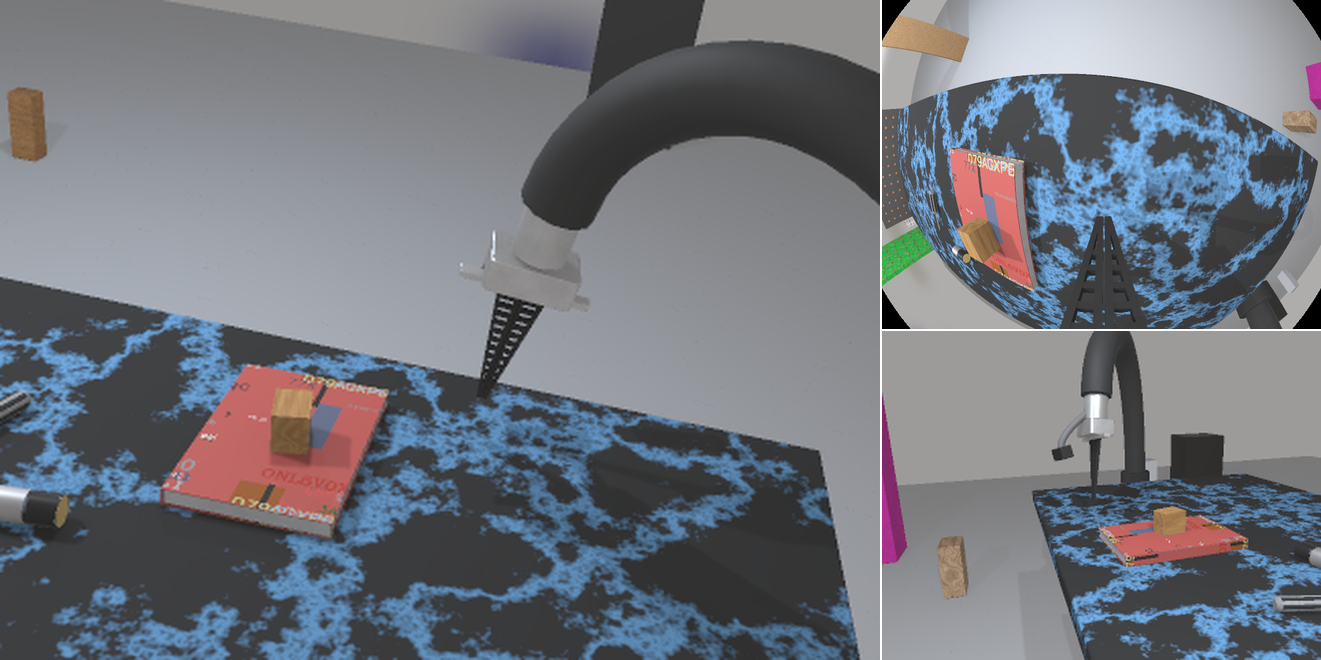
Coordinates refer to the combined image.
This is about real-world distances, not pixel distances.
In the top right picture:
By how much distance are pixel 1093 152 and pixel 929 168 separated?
401 millimetres

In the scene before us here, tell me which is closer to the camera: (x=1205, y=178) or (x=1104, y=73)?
(x=1205, y=178)

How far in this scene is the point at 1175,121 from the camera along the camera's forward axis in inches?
4.33

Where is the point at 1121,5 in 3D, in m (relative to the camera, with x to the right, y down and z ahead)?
(0.125, -1.018, 0.625)

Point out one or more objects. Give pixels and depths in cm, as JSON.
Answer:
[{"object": "battery", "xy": [961, 254], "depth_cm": 20.4}, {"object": "block", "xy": [978, 239], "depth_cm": 12.8}, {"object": "book", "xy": [997, 205], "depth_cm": 14.1}, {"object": "screwdriver", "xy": [933, 202], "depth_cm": 20.5}]

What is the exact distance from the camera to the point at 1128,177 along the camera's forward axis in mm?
125

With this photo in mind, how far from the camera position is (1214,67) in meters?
0.616

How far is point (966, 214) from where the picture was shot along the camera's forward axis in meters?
0.162

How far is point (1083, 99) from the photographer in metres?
0.120

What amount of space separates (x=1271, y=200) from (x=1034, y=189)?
26.5 centimetres

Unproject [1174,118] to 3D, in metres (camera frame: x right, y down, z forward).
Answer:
(0.057, -0.036, 0.110)

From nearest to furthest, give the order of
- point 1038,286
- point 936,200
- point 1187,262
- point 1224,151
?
1. point 1224,151
2. point 1187,262
3. point 1038,286
4. point 936,200

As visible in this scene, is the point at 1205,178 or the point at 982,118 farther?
the point at 982,118

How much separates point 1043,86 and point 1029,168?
0.259ft

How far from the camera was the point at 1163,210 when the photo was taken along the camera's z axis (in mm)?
125

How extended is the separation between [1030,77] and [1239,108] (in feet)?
3.450

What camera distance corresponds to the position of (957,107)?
150 millimetres

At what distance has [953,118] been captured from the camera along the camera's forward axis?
0.509 feet
